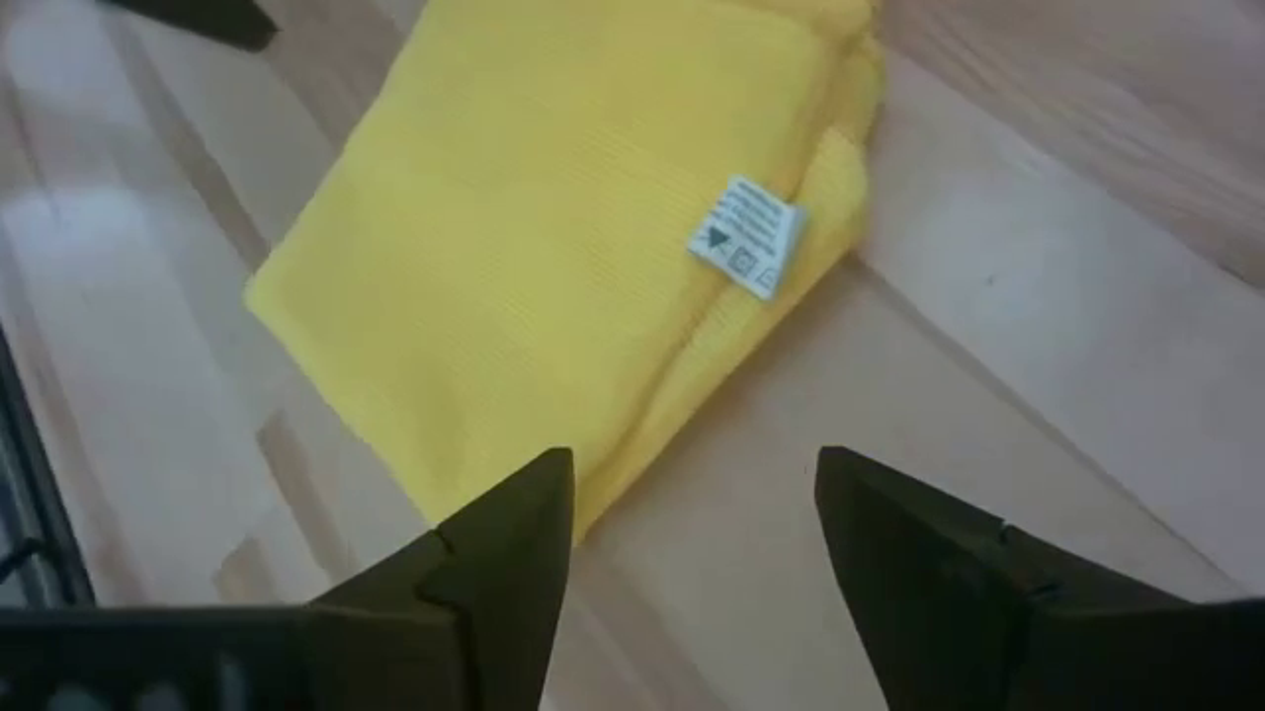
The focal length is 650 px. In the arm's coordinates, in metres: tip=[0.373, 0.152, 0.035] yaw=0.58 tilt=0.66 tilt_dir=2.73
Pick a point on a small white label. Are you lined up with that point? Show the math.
Small white label: pixel (746, 232)
Going straight down, the gripper lands at: (760, 470)
Offset right in the image ~ 0.003 m
Offset up in the image ~ 0.052 m
Image right, in the arm's axes = (cos(yaw), sin(yaw)) = (cos(0.58), sin(0.58)) = (0.836, 0.548)
Image up, in the arm's axes = (-sin(yaw), cos(yaw)) = (-0.548, 0.836)
Move = offset right * image right + offset up * image up = 0.003 * (0.836, 0.548) + 0.052 * (-0.548, 0.836) = (-0.026, 0.045) m
New position = tip + move = (0.373, 0.152) + (-0.026, 0.045) = (0.347, 0.197) m
Distance to move = sqrt((-0.026)**2 + 0.045**2) = 0.052 m
Lined up (within 0.02 m)? 0.052 >= 0.02, so no
